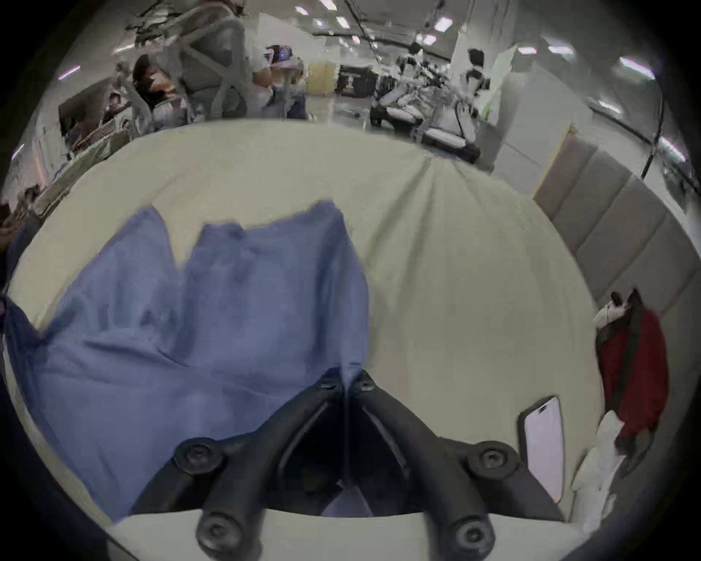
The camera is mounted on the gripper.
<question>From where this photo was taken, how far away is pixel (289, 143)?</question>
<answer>Roughly 15.2 in</answer>
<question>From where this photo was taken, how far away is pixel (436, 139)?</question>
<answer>Roughly 71.7 in</answer>
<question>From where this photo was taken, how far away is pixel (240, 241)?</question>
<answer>Roughly 6.9 in</answer>
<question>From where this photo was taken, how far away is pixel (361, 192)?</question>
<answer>Roughly 11.3 in</answer>
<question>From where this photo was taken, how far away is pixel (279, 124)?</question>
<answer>Roughly 19.9 in</answer>
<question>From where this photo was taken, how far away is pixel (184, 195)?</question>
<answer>Roughly 9.1 in</answer>
